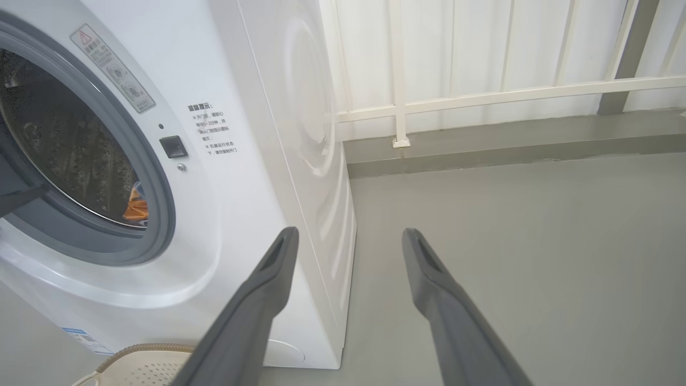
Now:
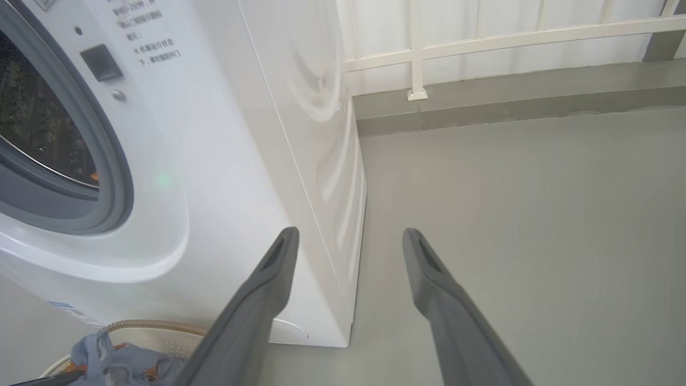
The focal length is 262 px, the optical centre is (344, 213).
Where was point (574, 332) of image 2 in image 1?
[534, 352]
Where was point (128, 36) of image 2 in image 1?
[203, 138]
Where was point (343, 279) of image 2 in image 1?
[336, 306]
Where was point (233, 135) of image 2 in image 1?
[264, 198]
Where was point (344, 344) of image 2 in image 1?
[336, 366]
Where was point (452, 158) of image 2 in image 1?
[432, 199]
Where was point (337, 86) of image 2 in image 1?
[332, 145]
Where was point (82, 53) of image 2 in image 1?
[161, 140]
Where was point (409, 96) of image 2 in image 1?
[394, 144]
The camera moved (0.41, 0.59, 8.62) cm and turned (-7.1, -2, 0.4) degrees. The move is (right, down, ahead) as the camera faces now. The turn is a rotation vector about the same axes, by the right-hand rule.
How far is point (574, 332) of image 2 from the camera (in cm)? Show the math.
In image 1: (534, 352)
Lens distortion: too large to triangulate
Depth by eye ~ 40.0 cm
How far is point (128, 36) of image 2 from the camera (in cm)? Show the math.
In image 1: (203, 138)
Lens distortion: too large to triangulate
Depth by eye ~ 14.5 cm
